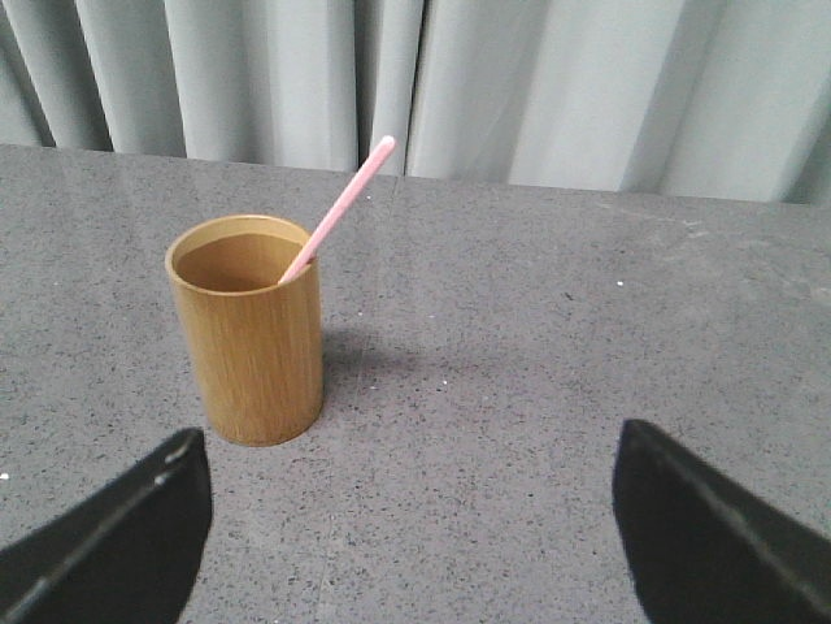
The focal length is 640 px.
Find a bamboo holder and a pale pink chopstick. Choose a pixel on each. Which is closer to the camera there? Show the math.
Bamboo holder: at (252, 330), depth ≈ 34.9 cm
Pale pink chopstick: at (384, 148), depth ≈ 30.4 cm
Comparison: 30.4 < 34.9
Closer: pale pink chopstick
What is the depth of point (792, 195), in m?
0.716
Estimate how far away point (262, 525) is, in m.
0.375
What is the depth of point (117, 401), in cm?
44.2
